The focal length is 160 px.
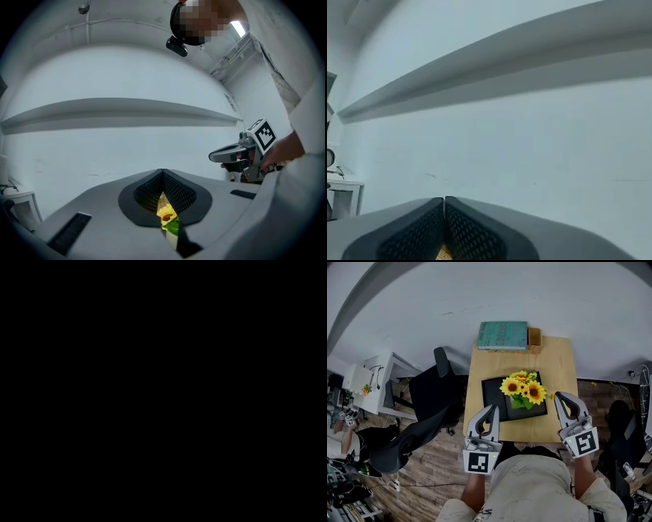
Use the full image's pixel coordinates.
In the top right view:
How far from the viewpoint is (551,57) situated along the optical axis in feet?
1.810

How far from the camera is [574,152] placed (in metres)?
0.463

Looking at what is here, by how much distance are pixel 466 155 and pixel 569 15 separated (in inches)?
23.15

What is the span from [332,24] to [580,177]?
12.075ft

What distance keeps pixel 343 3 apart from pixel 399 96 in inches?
100.46

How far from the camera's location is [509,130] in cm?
57.7

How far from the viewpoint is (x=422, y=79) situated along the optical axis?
2.627ft

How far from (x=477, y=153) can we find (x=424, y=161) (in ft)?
1.029

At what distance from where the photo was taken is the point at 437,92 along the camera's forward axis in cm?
82.0

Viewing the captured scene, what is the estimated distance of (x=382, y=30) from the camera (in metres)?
1.358

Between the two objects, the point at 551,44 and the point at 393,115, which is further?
the point at 393,115

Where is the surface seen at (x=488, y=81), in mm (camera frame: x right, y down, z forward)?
(0, -203, 667)

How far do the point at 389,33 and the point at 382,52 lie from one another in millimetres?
255

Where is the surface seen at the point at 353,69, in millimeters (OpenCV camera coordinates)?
(-2139, -969, 1866)

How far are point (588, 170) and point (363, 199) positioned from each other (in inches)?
58.23

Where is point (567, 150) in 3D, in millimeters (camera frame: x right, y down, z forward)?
(228, 61, 475)

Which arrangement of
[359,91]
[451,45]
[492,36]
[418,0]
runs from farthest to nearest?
1. [359,91]
2. [418,0]
3. [451,45]
4. [492,36]

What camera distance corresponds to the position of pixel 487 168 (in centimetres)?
58.6

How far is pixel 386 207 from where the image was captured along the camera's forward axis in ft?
2.719

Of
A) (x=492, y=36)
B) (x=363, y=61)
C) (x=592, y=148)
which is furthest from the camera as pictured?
(x=363, y=61)

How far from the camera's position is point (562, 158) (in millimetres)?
476

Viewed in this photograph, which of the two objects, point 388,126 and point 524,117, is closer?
point 524,117
